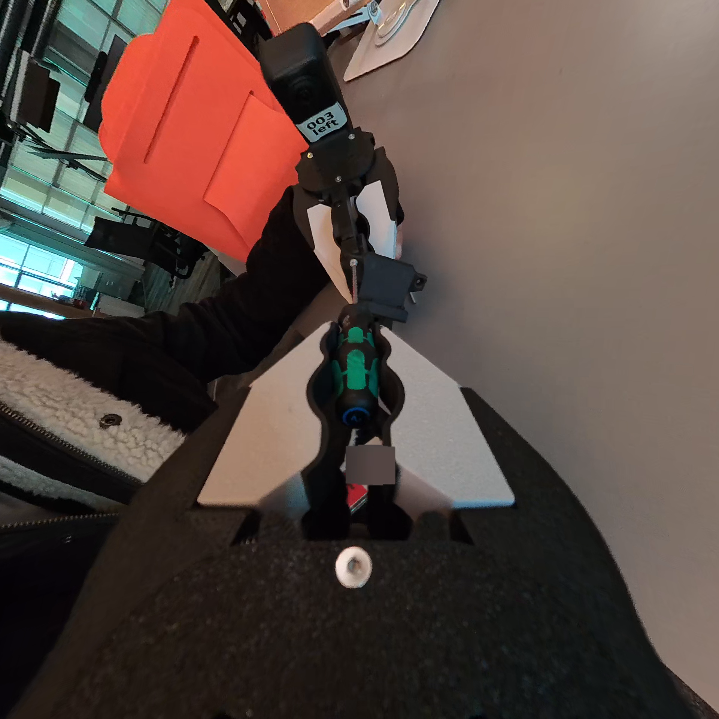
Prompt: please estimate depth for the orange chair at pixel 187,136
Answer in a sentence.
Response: The orange chair at pixel 187,136 sits about 46.7 centimetres away.

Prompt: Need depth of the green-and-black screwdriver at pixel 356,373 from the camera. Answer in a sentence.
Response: It's 10.6 centimetres away.

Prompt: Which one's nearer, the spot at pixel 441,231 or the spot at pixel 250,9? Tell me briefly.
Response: Should be the spot at pixel 441,231.

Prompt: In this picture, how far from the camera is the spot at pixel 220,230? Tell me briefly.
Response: About 54.9 centimetres.

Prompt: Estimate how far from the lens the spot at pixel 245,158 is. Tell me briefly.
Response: 51.2 centimetres.

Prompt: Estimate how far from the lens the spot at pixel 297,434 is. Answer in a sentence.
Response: The camera is 7.8 centimetres from the spot at pixel 297,434.

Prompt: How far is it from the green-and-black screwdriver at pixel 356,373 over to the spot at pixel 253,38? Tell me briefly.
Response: About 449.0 centimetres, straight-line.

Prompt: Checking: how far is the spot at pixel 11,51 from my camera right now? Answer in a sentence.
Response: The spot at pixel 11,51 sits about 383.9 centimetres away.

